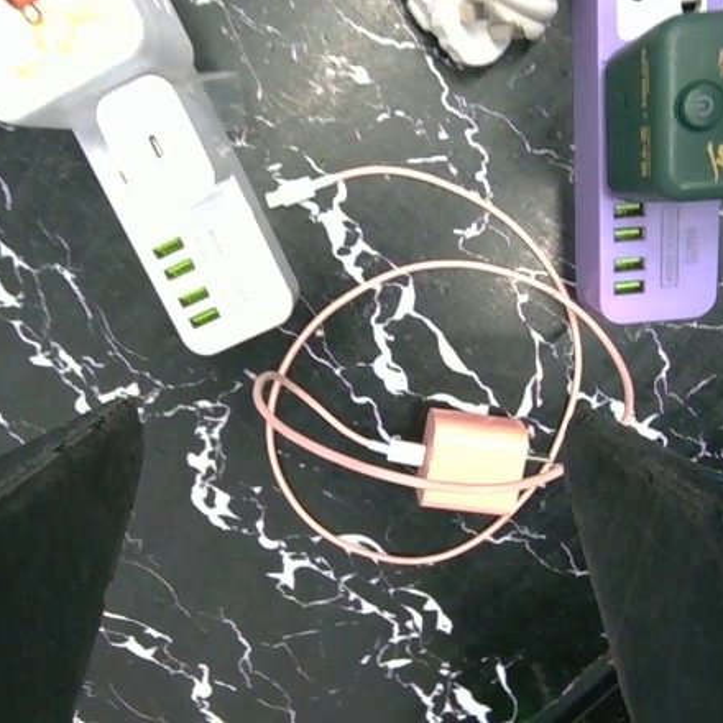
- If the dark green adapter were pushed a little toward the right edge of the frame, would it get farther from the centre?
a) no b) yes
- b)
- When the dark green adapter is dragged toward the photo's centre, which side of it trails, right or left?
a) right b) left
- a)
